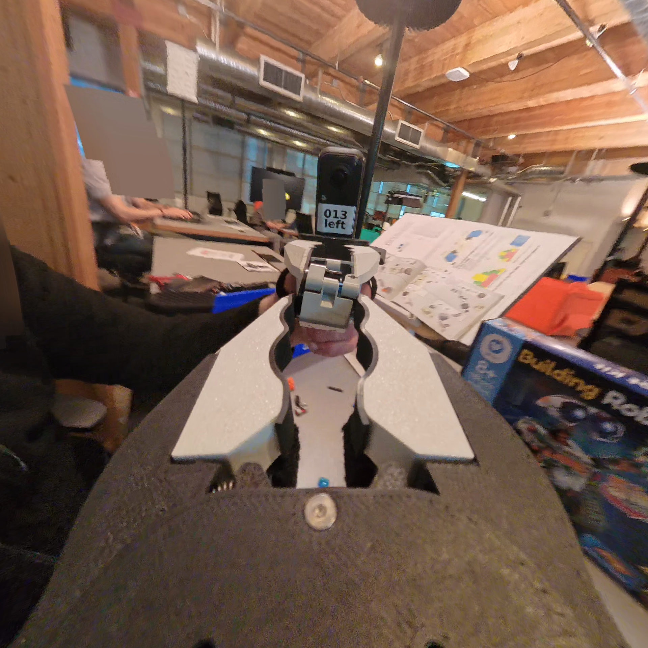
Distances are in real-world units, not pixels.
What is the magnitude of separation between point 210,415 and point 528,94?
5.91 meters

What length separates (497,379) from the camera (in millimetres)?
422

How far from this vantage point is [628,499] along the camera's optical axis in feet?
1.01

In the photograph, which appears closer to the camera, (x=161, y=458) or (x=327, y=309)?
(x=161, y=458)

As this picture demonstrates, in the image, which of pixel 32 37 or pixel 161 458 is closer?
pixel 161 458

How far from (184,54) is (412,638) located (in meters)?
3.26

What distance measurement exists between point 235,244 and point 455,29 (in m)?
4.14

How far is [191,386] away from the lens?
0.260 ft

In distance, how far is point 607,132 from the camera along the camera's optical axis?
465.6 centimetres

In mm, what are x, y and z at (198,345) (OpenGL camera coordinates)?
(-184, -32, -400)

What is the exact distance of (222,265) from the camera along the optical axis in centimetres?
138.2

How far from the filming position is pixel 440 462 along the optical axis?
0.202 feet

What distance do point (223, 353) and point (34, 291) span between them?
37.3cm

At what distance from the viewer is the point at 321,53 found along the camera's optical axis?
411.6 cm

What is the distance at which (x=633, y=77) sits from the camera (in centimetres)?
310.1

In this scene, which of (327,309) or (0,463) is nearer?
(327,309)

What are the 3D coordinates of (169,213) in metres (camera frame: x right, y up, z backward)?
(-1.139, 0.816, -2.001)

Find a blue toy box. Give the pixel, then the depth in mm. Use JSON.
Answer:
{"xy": [561, 403], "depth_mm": 355}
